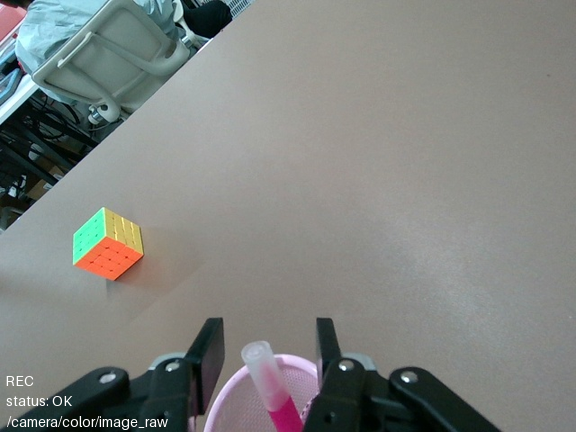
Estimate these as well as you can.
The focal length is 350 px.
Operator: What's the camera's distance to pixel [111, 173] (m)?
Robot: ~0.638 m.
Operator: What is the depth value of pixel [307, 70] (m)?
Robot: ~0.469 m.
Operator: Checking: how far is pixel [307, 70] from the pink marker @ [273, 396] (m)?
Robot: ~0.414 m.
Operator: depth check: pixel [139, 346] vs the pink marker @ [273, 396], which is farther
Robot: Pixel [139, 346].
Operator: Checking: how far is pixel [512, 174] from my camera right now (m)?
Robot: ~0.266 m.
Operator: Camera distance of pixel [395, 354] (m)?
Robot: ~0.250 m.
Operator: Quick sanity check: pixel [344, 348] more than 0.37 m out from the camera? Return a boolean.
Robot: False
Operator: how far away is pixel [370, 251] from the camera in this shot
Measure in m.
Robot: ~0.298 m.
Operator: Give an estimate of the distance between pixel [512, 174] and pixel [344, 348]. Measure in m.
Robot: ~0.187 m.
